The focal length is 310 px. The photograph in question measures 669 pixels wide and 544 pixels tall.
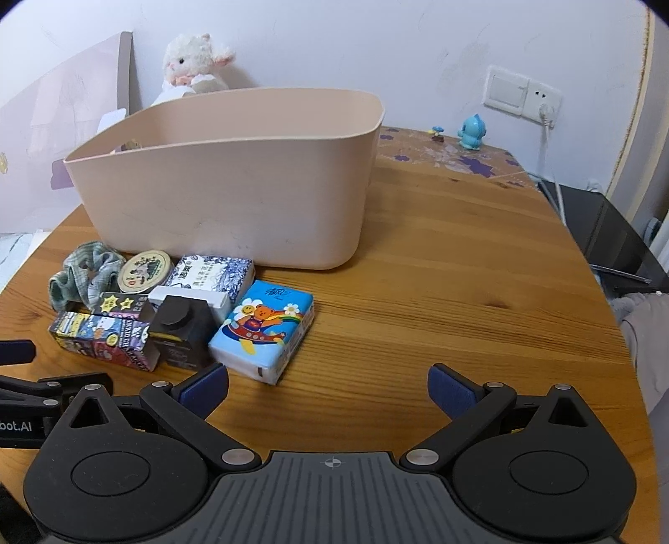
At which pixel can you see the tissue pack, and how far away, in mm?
(264,331), 189 mm

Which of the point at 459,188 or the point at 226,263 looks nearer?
the point at 226,263

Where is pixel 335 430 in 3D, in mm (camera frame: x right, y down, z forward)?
(2, 78, 169)

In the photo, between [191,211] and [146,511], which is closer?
[146,511]

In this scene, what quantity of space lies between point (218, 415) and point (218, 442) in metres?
0.124

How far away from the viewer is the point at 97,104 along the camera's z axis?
0.481 meters

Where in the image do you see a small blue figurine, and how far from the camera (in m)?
(471, 132), 0.477 m

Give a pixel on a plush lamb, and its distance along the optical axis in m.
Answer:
(192, 59), 0.405 m

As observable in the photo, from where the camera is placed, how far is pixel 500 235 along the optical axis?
1.011 ft

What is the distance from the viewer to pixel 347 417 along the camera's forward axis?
0.175 meters

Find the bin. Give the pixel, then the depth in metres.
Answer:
(234, 188), 0.198 metres

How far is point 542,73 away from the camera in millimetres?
392

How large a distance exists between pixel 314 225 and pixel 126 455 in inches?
7.68

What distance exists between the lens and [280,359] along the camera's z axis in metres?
0.182

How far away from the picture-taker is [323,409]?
0.585 ft

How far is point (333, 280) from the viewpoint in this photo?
0.253 meters

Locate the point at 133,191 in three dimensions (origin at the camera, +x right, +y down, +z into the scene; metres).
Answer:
(-0.156, -0.082, 0.201)

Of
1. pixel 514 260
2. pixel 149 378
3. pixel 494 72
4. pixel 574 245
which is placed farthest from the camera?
pixel 494 72

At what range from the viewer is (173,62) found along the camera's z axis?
404 millimetres

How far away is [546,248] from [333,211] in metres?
0.260

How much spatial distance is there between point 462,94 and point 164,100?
21.39 inches

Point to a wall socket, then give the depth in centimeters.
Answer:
(523, 94), 43.8 centimeters
